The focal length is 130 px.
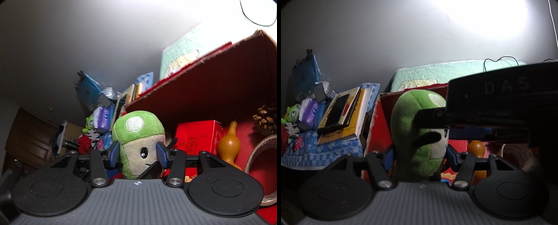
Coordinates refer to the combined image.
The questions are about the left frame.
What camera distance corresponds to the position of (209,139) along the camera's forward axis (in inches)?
6.86

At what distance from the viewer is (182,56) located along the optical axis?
40.5 centimetres

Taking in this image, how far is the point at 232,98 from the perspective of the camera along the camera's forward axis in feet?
0.578

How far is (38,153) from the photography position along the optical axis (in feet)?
5.562

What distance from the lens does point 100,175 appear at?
62 millimetres

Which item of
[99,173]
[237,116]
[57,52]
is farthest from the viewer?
[57,52]

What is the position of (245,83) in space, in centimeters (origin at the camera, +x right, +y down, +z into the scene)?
(15.9, -4.3, 14.0)

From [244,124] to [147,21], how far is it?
499 millimetres

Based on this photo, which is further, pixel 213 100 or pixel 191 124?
pixel 191 124

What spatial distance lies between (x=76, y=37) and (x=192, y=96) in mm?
637

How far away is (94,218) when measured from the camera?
0.033m

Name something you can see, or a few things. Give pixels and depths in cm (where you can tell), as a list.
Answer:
- pine cone [266, 121]
- small red carton [197, 140]: 19.3 cm
- tape roll [259, 166]
- orange gourd [228, 145]: 15.2 cm

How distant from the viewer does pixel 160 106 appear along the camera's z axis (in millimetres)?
241

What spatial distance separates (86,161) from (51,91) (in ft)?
4.062

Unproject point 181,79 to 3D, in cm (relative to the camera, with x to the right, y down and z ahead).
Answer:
(6.3, -4.8, 17.9)

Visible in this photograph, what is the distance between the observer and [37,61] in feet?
2.237

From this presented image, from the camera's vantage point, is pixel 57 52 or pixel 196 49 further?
pixel 57 52

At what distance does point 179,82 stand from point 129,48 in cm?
47.9
